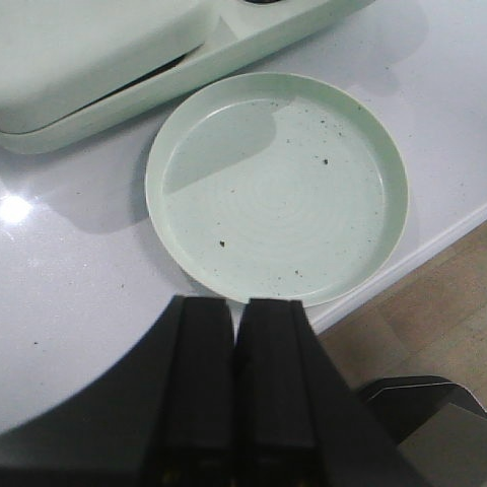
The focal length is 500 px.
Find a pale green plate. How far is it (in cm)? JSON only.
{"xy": [276, 192], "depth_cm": 37.1}
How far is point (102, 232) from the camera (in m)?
0.353
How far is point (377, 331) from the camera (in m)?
1.086
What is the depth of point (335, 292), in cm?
33.4
